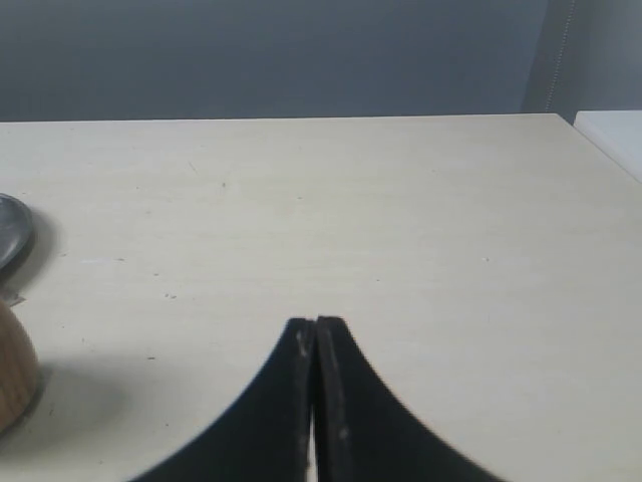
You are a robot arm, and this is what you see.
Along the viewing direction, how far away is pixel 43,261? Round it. roughly 0.42 m
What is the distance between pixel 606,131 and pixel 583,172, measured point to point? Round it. roughly 0.11 m
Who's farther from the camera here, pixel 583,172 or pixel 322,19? pixel 322,19
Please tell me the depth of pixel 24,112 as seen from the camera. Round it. roughly 0.92 m
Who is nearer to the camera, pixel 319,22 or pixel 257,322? pixel 257,322
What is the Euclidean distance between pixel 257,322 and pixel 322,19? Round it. roughly 0.64 m
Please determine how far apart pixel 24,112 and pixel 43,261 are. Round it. roughly 0.63 m
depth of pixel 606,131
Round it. roughly 0.62 m
